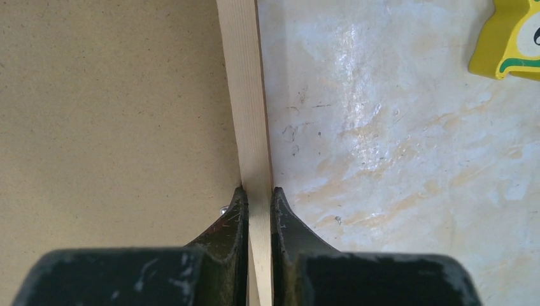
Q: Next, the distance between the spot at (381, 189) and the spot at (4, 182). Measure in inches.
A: 8.7 in
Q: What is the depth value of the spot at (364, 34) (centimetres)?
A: 12.6 cm, roughly.
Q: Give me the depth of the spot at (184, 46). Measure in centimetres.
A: 12.9 cm or so.
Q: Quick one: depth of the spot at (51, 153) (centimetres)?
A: The spot at (51, 153) sits about 15.1 cm away.
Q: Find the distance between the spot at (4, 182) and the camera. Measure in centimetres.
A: Depth: 15.9 cm.
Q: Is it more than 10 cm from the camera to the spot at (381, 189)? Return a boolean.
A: true
